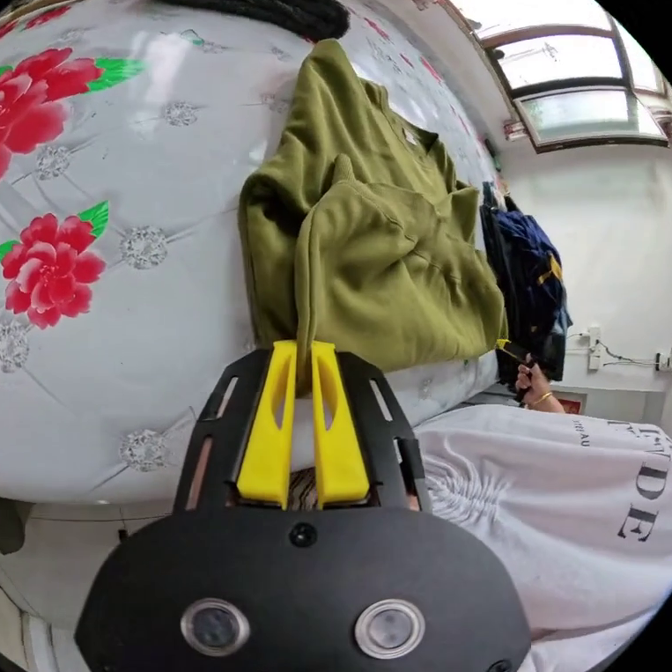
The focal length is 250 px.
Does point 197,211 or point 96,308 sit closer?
point 96,308

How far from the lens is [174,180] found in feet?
0.454

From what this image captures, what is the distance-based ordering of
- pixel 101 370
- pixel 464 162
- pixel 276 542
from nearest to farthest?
pixel 276 542
pixel 101 370
pixel 464 162

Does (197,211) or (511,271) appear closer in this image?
(197,211)

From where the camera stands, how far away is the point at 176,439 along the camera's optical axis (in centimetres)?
13.5

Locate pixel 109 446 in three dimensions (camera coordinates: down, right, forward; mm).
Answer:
(70, -140, 103)

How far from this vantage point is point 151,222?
0.425 feet

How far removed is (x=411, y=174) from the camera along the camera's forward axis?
36.8 centimetres

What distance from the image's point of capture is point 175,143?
0.134m

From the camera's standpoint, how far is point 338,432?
0.254 feet

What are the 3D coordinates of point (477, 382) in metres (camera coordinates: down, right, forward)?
(0.127, 0.403, 0.633)

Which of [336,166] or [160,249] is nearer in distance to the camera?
[160,249]

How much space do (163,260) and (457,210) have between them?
1.787ft

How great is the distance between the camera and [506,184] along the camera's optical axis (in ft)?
5.452

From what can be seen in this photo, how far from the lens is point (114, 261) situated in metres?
0.114

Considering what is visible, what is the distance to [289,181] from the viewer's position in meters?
0.172

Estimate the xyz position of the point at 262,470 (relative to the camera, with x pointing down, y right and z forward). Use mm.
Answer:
(39, -20, 62)

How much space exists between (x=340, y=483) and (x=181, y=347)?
0.448ft

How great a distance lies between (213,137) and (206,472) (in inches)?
9.55

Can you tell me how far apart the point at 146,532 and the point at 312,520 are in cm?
4.1

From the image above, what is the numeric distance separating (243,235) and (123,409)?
0.507ft

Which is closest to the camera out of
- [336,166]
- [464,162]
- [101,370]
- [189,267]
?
[101,370]

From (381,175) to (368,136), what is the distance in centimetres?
5.8
